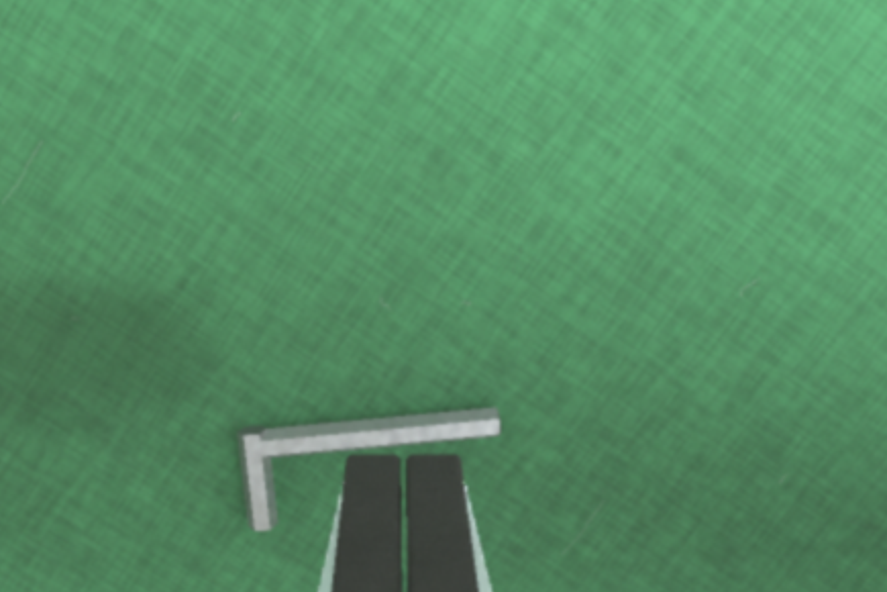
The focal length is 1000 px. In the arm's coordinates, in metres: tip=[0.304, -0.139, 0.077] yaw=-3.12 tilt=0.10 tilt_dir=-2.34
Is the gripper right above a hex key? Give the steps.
Hex key: at (345, 439)
Spot straight below the gripper: (375, 360)
Gap right in the picture ≈ -0.007 m
Gap up in the picture ≈ -0.017 m
Picture right, in the arm's axes = (cos(yaw), sin(yaw)) = (cos(-3.12), sin(-3.12)) = (-1.000, -0.022)
Picture up, in the arm's axes = (-sin(yaw), cos(yaw)) = (0.022, -1.000)
Move = gap right × picture right + gap up × picture up = -0.007 × (-1.000, -0.022) + (-0.017) × (0.022, -1.000) = (0.007, 0.017) m
Target = tip + move = (0.304, -0.139) + (0.007, 0.017) = (0.311, -0.122) m
Length of the move = √(0.007² + 0.017²) = 0.018 m
Lined up (within 0.02 m)? 0.018 < 0.02, so yes
